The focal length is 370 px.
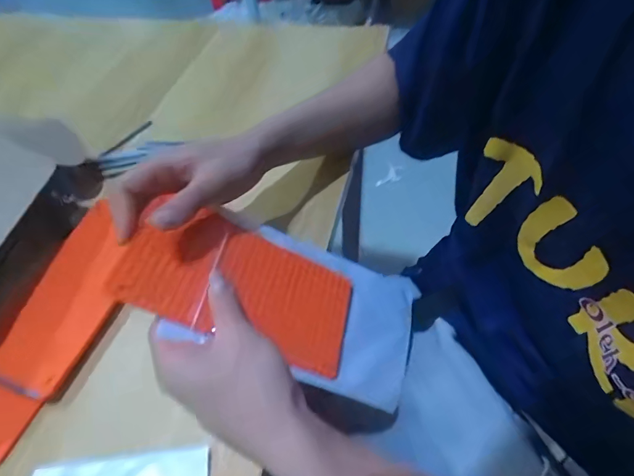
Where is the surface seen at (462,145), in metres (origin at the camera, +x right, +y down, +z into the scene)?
(0.133, -0.085, 0.338)

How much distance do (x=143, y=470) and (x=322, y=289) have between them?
195 mm

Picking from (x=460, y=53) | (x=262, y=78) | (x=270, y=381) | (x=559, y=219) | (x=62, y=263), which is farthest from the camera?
(x=262, y=78)

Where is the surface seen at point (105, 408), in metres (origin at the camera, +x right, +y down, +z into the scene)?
(-0.188, 0.152, 0.327)

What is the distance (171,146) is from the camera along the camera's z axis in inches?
19.12

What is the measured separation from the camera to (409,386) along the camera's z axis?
0.379 m

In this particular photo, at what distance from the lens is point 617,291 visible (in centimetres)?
23.0

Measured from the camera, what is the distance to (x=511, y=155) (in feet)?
0.928

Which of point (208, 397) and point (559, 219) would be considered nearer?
point (208, 397)

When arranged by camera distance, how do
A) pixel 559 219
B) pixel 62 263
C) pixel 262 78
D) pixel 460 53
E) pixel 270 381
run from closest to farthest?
pixel 270 381 < pixel 559 219 < pixel 460 53 < pixel 62 263 < pixel 262 78

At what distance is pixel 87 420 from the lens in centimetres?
31.8

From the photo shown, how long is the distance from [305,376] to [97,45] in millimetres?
637

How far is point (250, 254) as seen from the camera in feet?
1.071

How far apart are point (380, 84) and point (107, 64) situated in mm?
551

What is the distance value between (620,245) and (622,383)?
0.286 ft

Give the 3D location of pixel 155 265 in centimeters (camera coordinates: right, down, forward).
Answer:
(-12.4, 2.1, 28.1)

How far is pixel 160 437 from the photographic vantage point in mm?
338

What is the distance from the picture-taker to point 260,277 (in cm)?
32.3

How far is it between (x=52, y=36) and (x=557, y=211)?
759 millimetres

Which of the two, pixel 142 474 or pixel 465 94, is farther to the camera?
pixel 465 94

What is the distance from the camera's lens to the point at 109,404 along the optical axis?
12.98 inches

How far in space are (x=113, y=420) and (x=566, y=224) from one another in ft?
1.326

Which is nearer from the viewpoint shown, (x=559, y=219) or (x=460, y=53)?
(x=559, y=219)
